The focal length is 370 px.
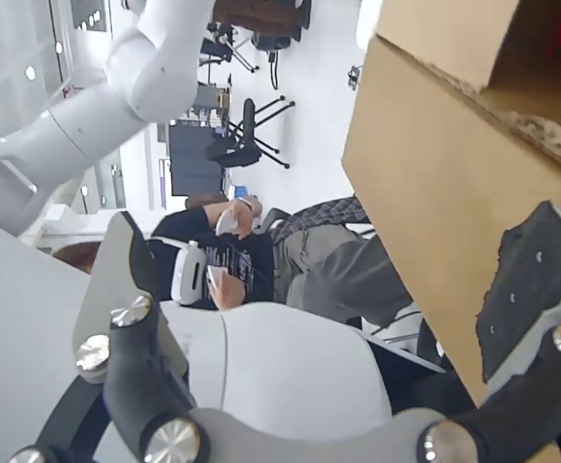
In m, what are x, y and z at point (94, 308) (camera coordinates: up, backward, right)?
(-0.018, -0.094, -0.044)

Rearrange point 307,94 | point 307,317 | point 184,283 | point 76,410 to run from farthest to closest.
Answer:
1. point 307,94
2. point 184,283
3. point 307,317
4. point 76,410

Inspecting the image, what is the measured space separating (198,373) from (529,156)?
339 millimetres

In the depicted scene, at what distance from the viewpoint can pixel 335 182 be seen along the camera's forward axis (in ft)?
7.549

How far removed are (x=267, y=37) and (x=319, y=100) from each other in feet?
3.146

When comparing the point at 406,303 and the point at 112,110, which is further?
the point at 406,303

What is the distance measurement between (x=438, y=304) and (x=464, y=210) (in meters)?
0.062

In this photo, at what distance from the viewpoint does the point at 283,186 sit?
3.454 m

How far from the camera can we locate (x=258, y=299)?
1.150m

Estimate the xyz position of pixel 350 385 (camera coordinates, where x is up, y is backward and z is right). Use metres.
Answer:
(-0.167, -0.406, 0.076)

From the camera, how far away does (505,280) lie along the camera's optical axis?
3.39 inches

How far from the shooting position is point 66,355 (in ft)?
1.110

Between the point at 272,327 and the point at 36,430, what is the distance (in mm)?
217

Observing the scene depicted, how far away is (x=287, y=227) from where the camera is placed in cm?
122.0

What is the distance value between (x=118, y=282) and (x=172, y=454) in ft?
0.167

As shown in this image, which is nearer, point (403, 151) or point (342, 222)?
point (403, 151)

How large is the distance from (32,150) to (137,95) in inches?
5.87

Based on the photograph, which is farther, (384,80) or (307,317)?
(307,317)

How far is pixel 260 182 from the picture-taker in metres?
4.203

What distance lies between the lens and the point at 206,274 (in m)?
1.135

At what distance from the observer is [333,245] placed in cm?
103.0

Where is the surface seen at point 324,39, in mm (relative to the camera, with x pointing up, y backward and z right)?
(1322, -2379, 291)

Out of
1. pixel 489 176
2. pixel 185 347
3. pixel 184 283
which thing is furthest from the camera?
pixel 184 283
